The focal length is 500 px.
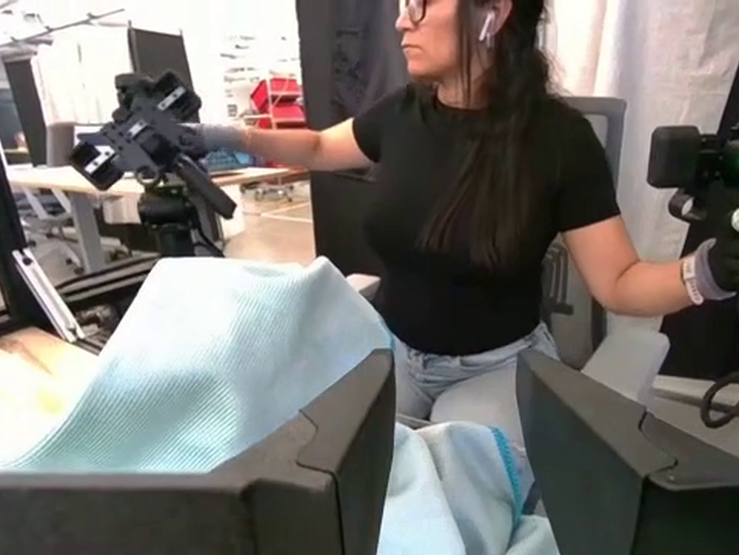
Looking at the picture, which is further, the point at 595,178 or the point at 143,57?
the point at 143,57

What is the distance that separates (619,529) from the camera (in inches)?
2.42

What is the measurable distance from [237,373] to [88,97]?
4.58m

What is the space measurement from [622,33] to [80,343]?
1.72 m

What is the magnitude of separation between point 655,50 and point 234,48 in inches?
138.54

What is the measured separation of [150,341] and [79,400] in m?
0.03

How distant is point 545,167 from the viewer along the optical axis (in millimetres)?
592

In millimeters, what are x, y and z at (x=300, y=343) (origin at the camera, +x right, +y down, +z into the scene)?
(-26, 25, 196)

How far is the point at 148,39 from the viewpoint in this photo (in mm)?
3495

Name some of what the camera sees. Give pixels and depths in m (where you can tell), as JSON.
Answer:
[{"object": "person", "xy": [485, 201]}, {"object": "blue towel", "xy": [208, 370], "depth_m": 0.167}]

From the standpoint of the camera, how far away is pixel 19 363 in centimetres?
61.7

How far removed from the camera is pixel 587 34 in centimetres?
159.9

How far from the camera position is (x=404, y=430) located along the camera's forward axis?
0.23 metres

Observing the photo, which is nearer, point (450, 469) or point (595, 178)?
point (450, 469)

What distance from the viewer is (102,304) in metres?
0.83

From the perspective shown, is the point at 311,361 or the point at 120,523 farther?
the point at 311,361

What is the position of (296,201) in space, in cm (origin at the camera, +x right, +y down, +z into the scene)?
(-66.1, -70.0, 468.5)

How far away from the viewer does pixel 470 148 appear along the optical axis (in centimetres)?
61.8
